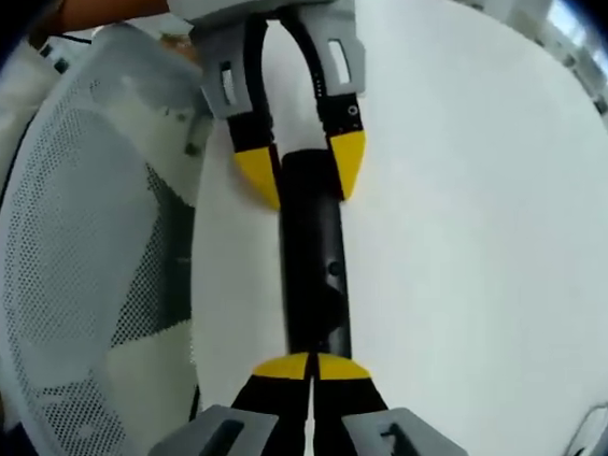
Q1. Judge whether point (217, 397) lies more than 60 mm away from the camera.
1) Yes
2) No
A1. 1

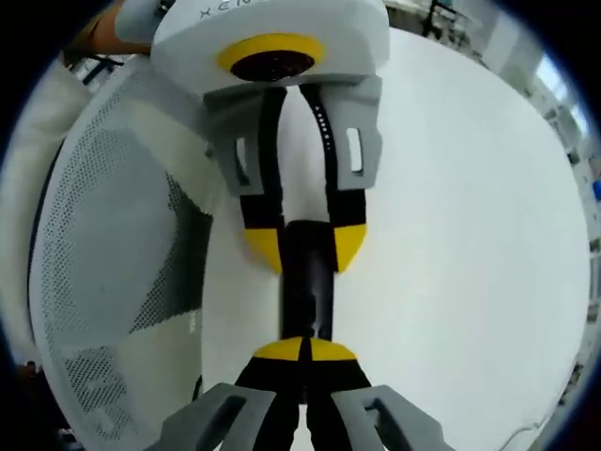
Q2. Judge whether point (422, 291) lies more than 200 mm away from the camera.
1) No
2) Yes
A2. 1

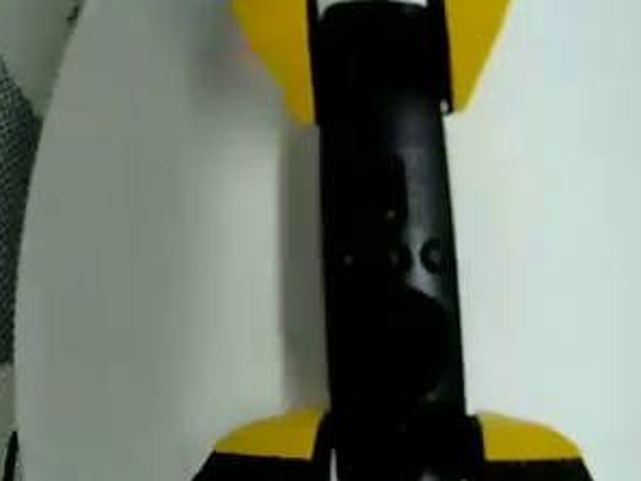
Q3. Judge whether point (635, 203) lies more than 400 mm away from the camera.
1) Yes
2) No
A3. 2

